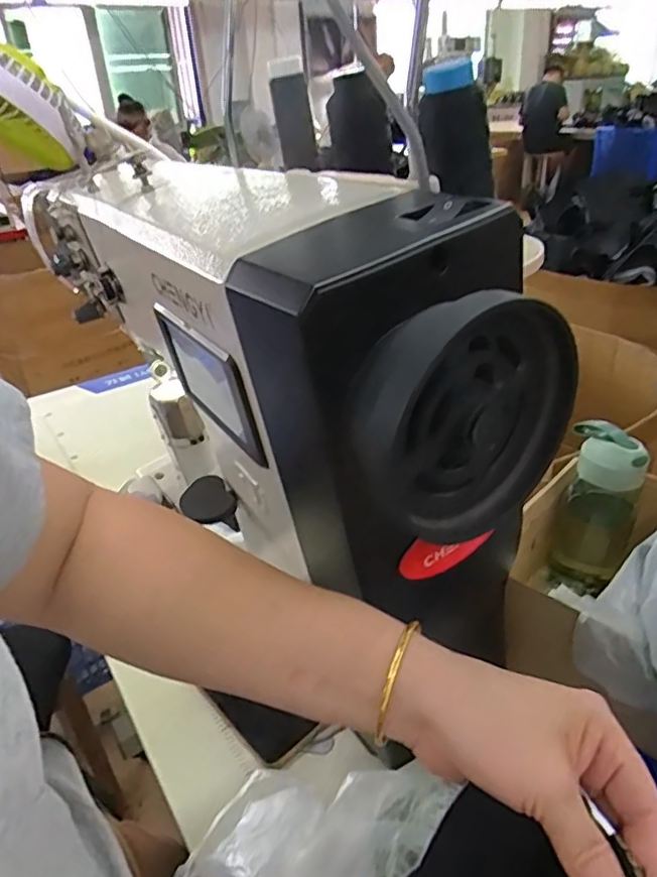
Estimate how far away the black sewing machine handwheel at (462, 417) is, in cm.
27.7
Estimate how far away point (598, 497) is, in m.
0.599
